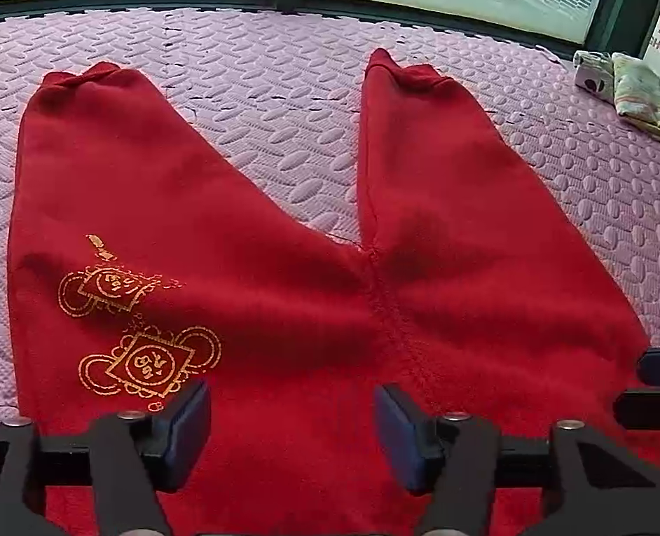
Which has more distance from the camera: the spot at (36,358) or the spot at (122,43)?
spot at (122,43)

Tell me the distance from the camera to the spot at (201,6). [mm] No need to be exact. Just the number.
629

What is the distance between the camera and the spot at (185,361), in mm? No need to be exact. Just the number.
211

Please report the distance between the lens and the spot at (559,193). [mm] No need to be exact. Just the number.
406

